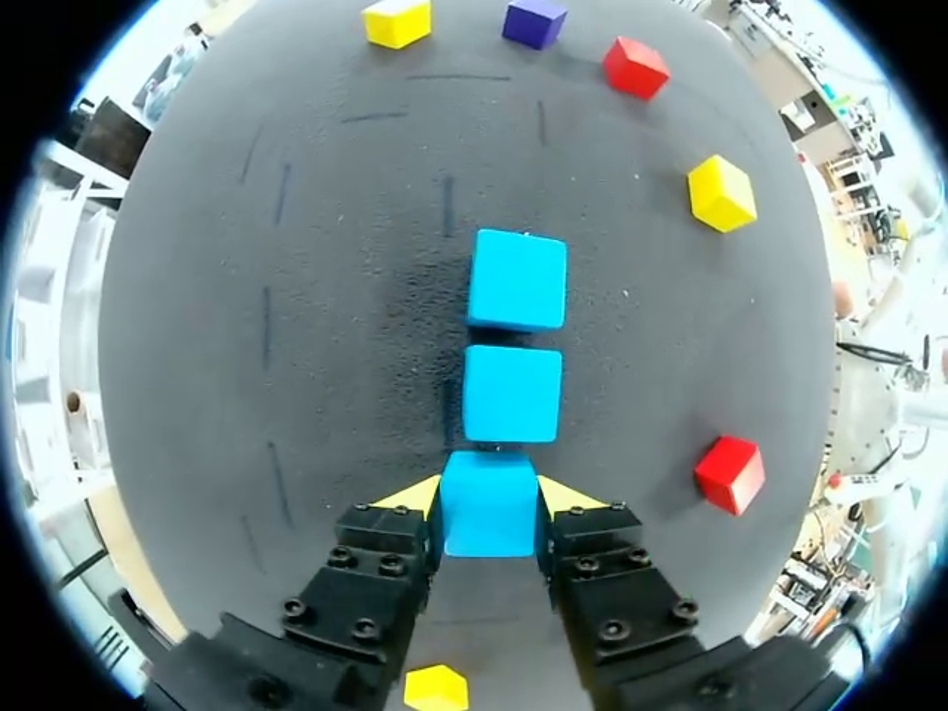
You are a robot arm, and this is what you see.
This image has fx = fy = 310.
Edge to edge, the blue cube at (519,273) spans 31 mm.
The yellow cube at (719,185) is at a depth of 108 mm.
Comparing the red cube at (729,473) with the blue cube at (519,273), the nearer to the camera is the blue cube.
